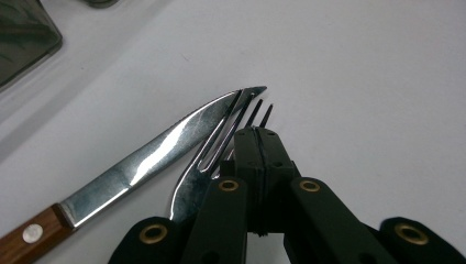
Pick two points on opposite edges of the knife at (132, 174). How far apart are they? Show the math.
Actual size ≈ 1.5 cm
Edge pixels: (122, 159), (140, 185)
Apparent size = √((140 - 122)² + (185 - 159)²) = 32 px
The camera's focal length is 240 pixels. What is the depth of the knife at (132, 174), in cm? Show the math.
Depth = focal length · actual size / apparent size = 240 · 1.5 / 32 = 11.2 cm
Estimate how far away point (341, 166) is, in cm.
12.1
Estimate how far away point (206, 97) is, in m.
0.132
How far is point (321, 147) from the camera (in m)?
0.125
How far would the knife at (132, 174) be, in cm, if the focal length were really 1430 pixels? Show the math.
Depth = focal length · actual size / apparent size = 1430 · 1.5 / 32 = 67.0 cm
